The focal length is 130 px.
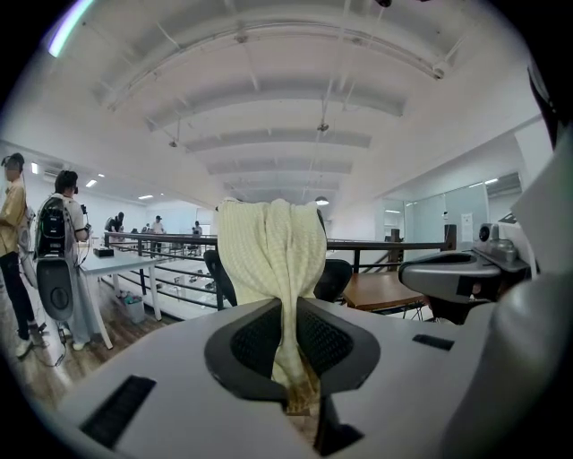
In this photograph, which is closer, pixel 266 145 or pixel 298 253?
pixel 298 253

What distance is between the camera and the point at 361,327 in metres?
0.054

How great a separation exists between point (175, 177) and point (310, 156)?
4.147 m

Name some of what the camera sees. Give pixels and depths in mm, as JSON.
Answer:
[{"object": "cloth", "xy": [269, 255], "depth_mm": 116}]

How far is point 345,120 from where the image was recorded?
7.738 ft

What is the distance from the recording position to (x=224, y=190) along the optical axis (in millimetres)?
5520

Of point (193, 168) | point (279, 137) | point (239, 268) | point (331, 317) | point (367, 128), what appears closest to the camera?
point (331, 317)

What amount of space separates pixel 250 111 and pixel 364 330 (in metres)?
3.518

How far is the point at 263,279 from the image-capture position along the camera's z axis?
0.110 metres

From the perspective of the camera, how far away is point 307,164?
160.77 inches

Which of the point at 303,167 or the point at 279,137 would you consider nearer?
the point at 279,137

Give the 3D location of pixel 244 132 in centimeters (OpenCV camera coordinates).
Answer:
(-105.8, -249.6, 292.5)

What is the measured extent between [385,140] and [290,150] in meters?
2.520

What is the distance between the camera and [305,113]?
2.350 meters

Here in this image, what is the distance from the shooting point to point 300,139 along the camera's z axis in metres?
3.184

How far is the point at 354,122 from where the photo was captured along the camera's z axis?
2346mm

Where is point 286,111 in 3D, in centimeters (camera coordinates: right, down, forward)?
(-1.0, -251.9, 233.1)

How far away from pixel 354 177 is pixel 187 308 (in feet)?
17.201
